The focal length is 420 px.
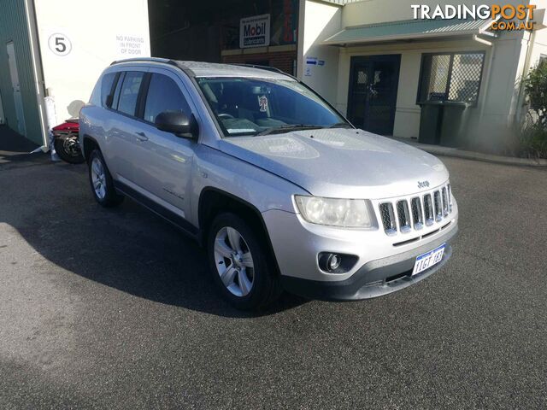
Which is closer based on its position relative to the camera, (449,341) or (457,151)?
(449,341)

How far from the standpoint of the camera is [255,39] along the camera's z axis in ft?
49.5

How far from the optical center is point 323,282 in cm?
264

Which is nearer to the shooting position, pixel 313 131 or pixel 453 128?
pixel 313 131

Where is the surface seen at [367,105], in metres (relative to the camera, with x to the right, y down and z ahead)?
(2.92, -3.08, 13.04)

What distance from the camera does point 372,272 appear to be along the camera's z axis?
8.67 feet

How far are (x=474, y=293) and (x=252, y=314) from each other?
1.92m

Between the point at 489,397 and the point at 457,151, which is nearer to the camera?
the point at 489,397

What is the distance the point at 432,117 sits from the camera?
11.1 m

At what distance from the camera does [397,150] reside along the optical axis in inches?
136

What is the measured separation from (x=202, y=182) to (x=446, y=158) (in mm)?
8114

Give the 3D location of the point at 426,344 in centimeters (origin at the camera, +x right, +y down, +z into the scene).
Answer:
(105, 96, 289)

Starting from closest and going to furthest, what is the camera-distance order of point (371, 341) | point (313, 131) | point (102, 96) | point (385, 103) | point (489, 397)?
point (489, 397)
point (371, 341)
point (313, 131)
point (102, 96)
point (385, 103)

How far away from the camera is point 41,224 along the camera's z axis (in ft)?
16.8

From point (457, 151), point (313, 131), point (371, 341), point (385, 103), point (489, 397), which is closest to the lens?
point (489, 397)

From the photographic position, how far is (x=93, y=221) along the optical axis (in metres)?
5.22

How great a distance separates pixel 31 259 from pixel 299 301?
2.69m

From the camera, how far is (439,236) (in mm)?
3033

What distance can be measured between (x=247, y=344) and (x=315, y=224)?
97cm

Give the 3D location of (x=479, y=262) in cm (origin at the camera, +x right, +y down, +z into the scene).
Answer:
(206, 58, 422)

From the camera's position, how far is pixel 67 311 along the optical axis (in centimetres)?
322

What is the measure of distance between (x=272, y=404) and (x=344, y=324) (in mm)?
972

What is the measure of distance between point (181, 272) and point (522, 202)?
5.32m
